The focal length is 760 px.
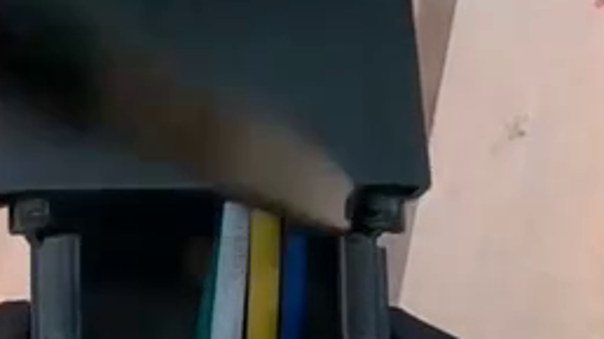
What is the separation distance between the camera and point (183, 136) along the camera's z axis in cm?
8.6

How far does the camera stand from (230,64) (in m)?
0.09

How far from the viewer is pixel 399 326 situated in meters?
0.10

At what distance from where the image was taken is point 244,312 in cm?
9.0

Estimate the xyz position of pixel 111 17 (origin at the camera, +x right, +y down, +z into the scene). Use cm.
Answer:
(-2.2, -1.8, 8.7)

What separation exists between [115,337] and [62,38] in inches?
1.44

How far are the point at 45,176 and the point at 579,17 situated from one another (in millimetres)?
113

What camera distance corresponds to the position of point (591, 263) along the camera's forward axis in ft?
0.48

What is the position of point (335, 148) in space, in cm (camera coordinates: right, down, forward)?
(0.3, -0.2, 8.9)

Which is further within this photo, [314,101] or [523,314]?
[523,314]

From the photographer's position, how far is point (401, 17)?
95mm

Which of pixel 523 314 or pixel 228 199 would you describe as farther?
pixel 523 314

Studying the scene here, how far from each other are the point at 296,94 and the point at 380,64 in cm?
1.1

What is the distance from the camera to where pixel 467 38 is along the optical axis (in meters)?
0.15

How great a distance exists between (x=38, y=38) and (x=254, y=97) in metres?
0.03

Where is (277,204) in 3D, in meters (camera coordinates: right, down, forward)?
(-0.003, 0.004, 0.088)

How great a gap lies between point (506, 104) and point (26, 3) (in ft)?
0.31

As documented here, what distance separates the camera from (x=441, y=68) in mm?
151

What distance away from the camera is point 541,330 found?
140 millimetres

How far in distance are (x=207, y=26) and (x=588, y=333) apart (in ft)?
0.30
